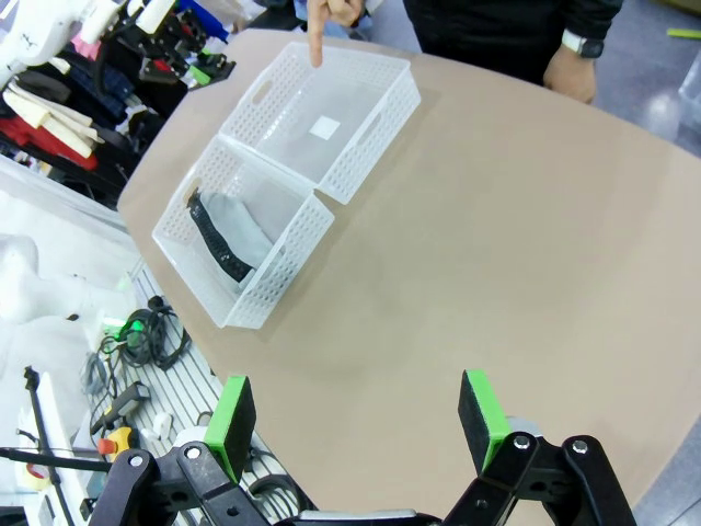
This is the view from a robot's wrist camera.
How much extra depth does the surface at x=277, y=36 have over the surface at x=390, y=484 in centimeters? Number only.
42
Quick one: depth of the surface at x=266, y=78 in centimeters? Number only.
64
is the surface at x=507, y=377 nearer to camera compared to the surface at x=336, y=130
yes
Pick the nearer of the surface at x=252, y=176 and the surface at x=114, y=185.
surface at x=252, y=176
